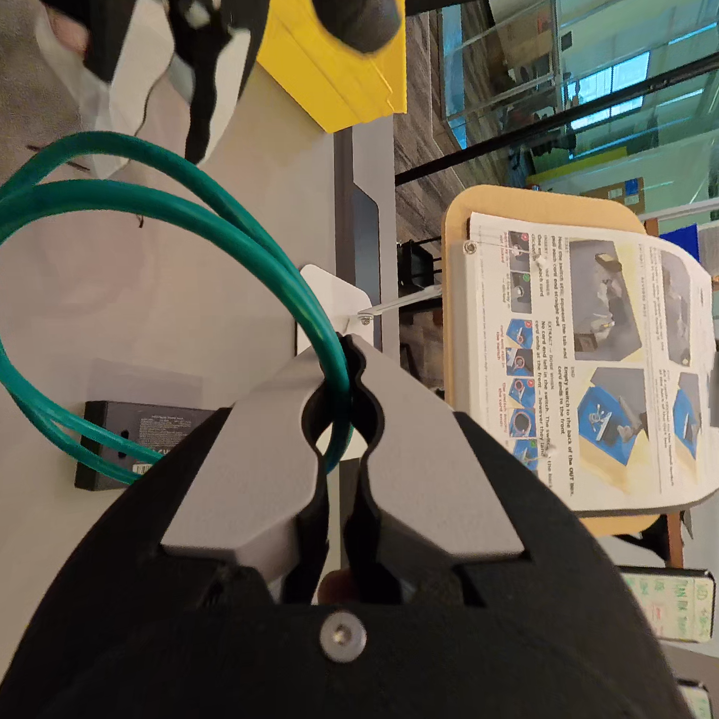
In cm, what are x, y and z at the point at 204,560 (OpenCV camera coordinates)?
(-2.6, 3.3, 6.0)

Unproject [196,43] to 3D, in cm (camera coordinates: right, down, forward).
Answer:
(-9.3, -17.6, 21.6)

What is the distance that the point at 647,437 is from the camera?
1.295 ft

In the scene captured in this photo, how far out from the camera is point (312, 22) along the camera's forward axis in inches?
13.54

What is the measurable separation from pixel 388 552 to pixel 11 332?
242mm

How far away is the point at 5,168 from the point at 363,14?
20.7 cm

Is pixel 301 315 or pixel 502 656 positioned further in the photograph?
pixel 301 315

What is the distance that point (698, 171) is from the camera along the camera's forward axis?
4.759m

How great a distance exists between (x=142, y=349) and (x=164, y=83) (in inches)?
8.33

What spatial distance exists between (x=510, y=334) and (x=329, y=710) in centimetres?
36.6

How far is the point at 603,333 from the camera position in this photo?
39.9 centimetres

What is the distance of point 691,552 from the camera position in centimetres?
349.6

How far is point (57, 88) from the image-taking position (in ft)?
0.764

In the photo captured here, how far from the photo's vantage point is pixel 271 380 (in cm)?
10.4

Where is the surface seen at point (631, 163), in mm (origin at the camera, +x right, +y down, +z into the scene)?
(3485, -2517, 5259)

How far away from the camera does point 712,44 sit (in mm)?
4855

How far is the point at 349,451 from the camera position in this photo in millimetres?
471

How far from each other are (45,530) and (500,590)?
25.6cm
